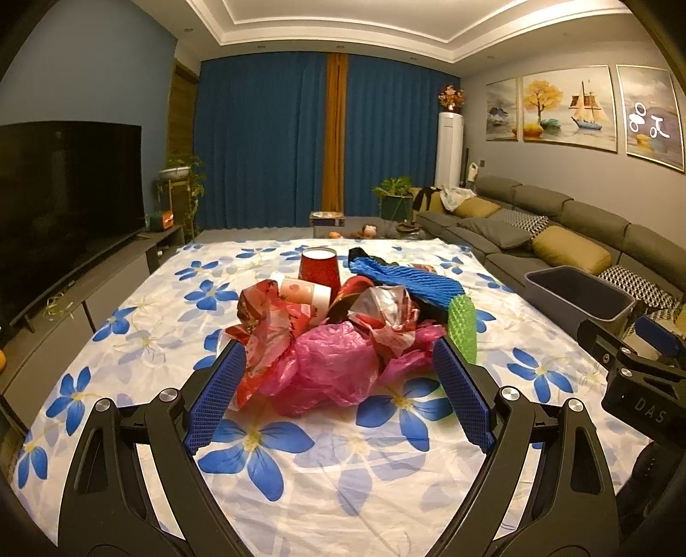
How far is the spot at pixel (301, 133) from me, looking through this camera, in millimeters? Approximately 2943mm.
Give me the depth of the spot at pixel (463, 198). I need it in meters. Close to 2.529m.
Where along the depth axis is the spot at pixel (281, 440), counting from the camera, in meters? That's 0.191m.
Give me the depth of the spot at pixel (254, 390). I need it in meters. Looks like 0.196m.
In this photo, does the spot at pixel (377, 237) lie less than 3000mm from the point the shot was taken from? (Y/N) Y.
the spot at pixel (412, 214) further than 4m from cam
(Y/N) N.
